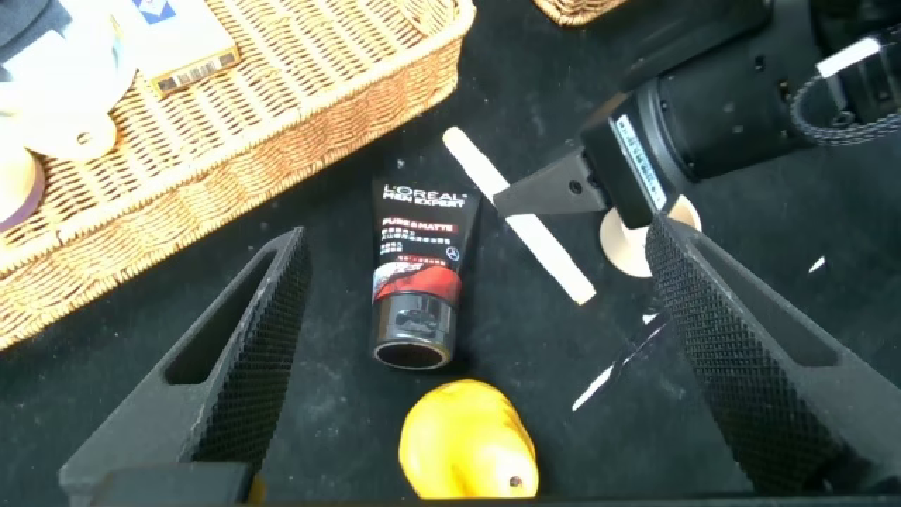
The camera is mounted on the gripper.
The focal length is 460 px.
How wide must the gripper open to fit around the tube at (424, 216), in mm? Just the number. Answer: 50
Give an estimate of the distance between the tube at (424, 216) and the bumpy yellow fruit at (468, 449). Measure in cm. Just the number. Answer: 14.6
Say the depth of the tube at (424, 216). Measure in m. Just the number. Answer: 0.295
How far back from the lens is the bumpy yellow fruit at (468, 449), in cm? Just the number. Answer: 20.5
